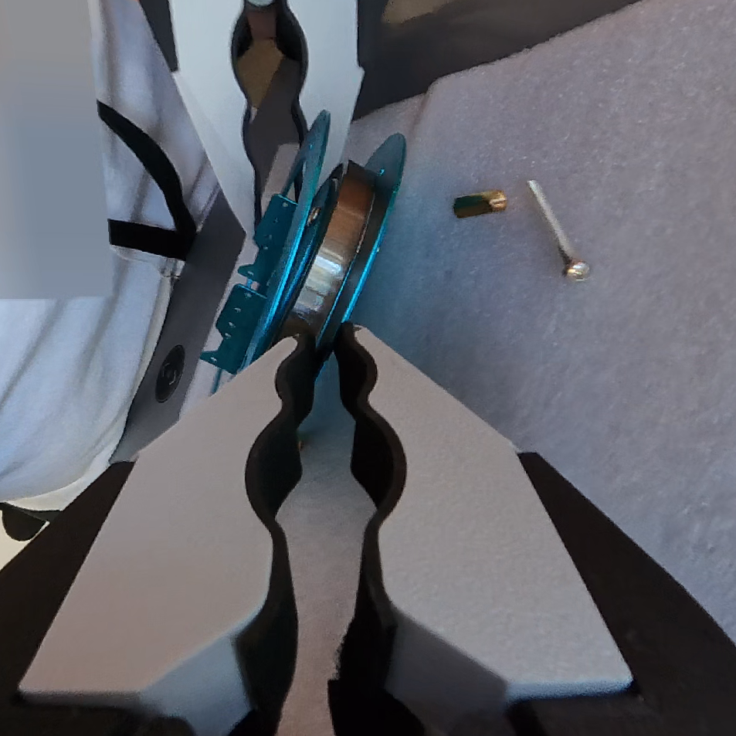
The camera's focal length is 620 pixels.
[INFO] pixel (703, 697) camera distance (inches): 2.5
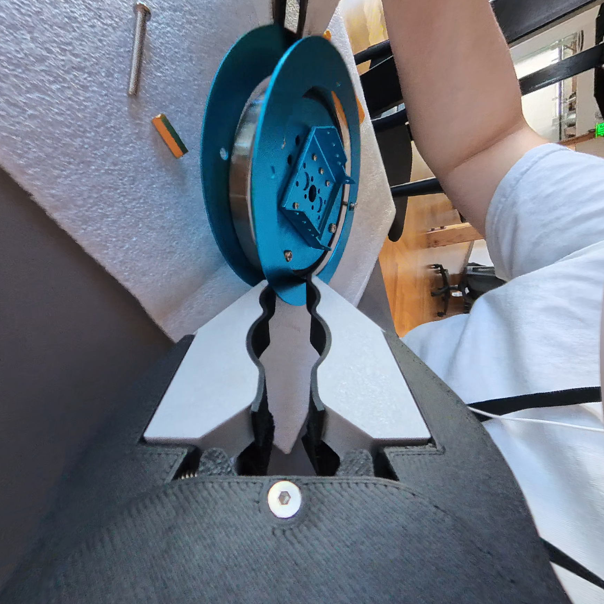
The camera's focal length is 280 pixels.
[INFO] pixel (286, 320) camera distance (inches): 6.9
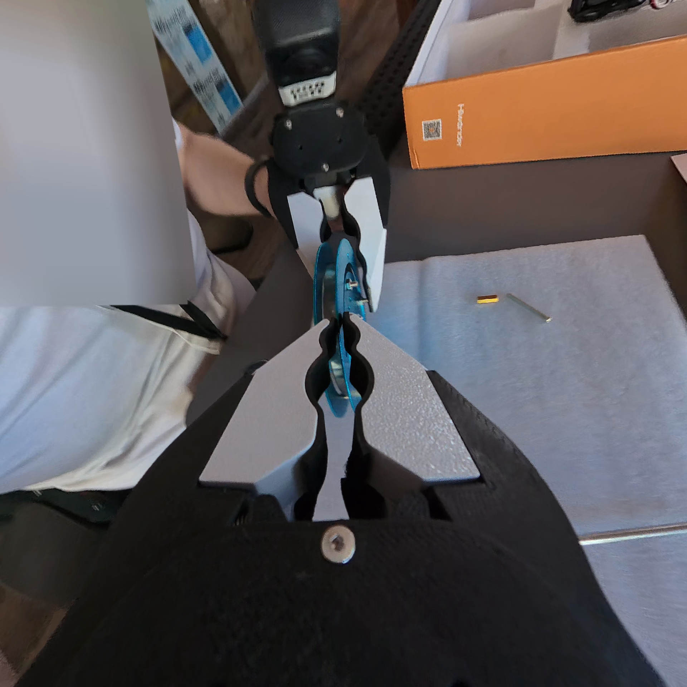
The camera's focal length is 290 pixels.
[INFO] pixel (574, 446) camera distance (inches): 7.2
